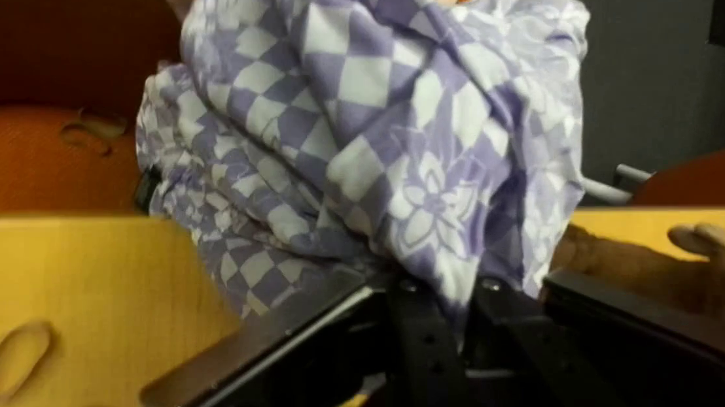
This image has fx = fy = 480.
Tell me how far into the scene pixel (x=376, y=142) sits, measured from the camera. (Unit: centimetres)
That's 12.5cm.
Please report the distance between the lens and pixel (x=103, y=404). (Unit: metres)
I'd estimate 0.285m.
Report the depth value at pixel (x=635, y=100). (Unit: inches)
59.8in or so.
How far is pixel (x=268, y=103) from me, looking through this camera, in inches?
The depth is 5.6in.
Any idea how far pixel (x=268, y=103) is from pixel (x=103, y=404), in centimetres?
Best guess: 24.8cm.
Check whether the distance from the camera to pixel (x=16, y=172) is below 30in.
Yes.
